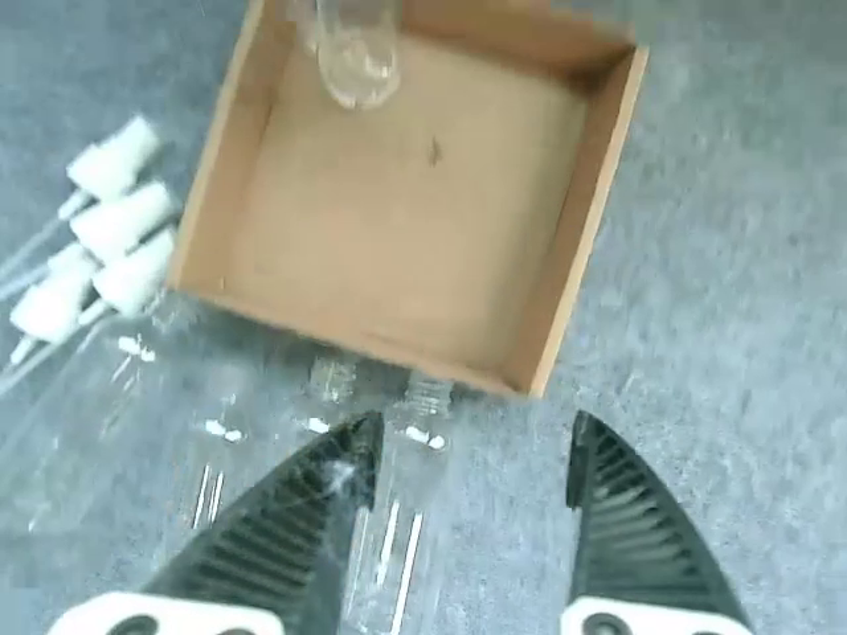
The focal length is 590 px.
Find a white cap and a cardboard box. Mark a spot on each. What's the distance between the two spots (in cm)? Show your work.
White cap: pixel (110, 228), depth: about 25.0 cm
Cardboard box: pixel (413, 232), depth: about 27.2 cm
Difference in the image plane: about 12.5 cm
Depth difference = 27.2 - 25.0 = 2.2 cm
Distance = sqrt(difference in the image plane^2 + depth difference^2) = sqrt(12.5^2 + 2.2^2) = 12.7 cm
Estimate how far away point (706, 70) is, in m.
0.276
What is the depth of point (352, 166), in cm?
27.1
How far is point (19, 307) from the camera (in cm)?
25.4
